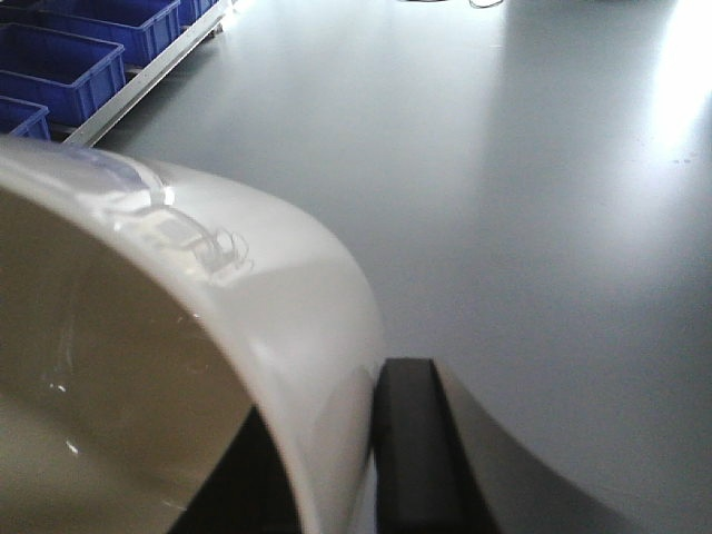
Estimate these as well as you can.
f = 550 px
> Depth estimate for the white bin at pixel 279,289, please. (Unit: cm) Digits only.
9.6
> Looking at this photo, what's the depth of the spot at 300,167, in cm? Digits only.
196.7
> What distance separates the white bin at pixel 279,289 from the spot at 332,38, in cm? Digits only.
284.3
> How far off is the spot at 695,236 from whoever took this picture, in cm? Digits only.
154.6
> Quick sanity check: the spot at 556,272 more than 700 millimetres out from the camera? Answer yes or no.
Yes.
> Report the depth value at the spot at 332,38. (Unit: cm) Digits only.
273.7
